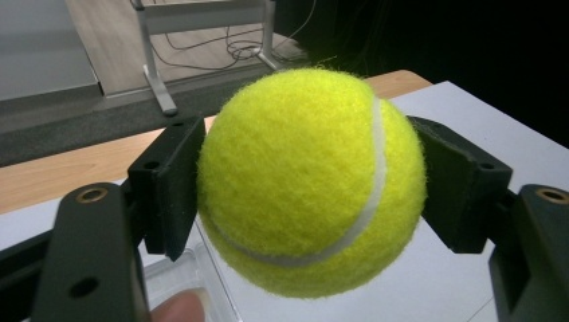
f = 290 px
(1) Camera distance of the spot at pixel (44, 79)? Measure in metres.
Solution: 1.440 m
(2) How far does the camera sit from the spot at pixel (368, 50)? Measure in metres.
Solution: 1.486 m
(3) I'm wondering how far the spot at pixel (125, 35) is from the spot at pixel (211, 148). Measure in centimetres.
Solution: 251.4 cm
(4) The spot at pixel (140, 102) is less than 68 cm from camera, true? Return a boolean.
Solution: false
